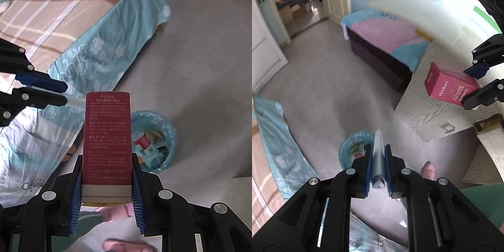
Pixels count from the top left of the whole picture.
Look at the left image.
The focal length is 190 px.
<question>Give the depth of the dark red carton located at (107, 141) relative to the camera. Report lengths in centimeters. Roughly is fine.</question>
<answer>about 10 cm</answer>
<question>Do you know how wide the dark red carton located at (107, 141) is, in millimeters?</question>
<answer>about 26 mm</answer>
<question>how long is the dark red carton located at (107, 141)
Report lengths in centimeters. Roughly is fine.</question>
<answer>about 6 cm</answer>
